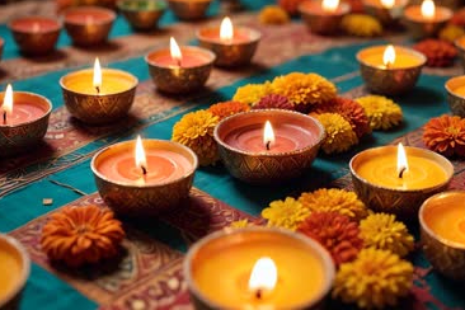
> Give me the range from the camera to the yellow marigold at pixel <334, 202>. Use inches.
The yellow marigold at pixel <334, 202> sits about 29 inches away.
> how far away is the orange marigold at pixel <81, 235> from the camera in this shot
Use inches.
Somewhere near 27 inches.
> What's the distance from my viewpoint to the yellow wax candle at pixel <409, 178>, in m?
0.77 metres, roughly.
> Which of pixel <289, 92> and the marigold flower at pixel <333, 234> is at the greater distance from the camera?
Farther: pixel <289, 92>
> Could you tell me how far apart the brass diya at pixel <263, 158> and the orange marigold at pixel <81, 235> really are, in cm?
Straight line: 15 centimetres.
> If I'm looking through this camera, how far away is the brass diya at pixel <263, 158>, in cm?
Its depth is about 77 centimetres.
